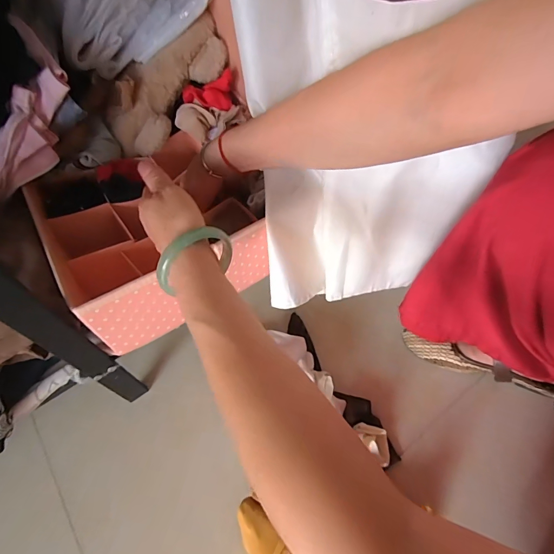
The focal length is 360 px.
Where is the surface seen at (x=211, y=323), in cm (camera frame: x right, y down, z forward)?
(-4.3, 3.0, 23.4)

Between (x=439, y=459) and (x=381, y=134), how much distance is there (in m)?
0.454

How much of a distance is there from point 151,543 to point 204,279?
44.7 centimetres

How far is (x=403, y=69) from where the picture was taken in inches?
9.37

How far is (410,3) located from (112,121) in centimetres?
40.7

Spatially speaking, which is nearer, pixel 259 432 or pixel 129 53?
pixel 259 432

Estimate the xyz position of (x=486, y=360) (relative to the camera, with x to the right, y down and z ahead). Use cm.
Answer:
(30.0, 12.0, 51.2)

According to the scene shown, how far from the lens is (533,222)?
222mm

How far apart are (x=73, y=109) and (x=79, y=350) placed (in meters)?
0.277

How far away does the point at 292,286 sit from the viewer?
42.2 cm

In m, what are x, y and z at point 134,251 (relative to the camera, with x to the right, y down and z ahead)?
(-0.162, -0.029, 0.406)

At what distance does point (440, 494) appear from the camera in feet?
1.534

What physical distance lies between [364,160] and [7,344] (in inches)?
14.04

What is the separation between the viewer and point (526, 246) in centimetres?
23.3

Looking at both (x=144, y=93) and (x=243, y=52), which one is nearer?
(x=243, y=52)

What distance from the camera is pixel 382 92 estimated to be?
0.824ft

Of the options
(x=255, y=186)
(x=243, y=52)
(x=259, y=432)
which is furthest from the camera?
(x=255, y=186)

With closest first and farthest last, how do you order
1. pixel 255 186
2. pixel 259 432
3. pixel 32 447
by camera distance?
pixel 259 432
pixel 255 186
pixel 32 447

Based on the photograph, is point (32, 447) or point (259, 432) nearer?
point (259, 432)

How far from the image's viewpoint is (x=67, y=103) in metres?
0.409

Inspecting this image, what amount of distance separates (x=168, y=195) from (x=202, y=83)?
292 mm

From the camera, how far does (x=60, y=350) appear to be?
0.361 m

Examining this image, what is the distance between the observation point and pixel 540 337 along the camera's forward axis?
0.294m
